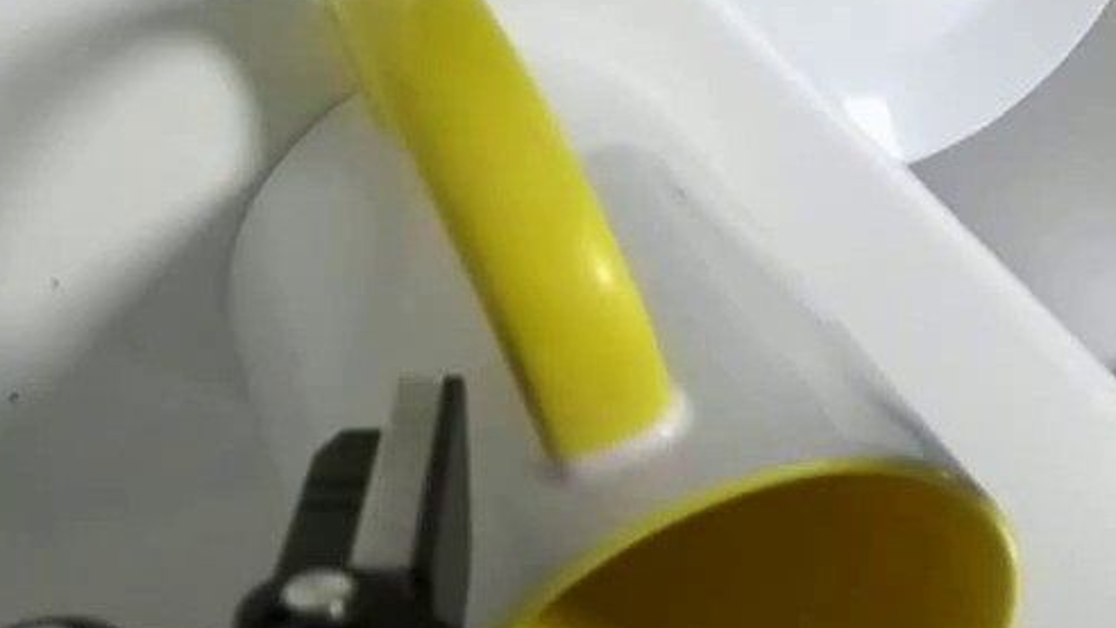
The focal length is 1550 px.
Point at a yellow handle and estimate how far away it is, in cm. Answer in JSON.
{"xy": [441, 73], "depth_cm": 16.6}
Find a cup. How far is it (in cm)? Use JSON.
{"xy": [742, 549], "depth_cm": 22.0}
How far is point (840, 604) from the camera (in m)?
0.213
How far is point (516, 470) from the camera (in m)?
0.165
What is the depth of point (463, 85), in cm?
16.4
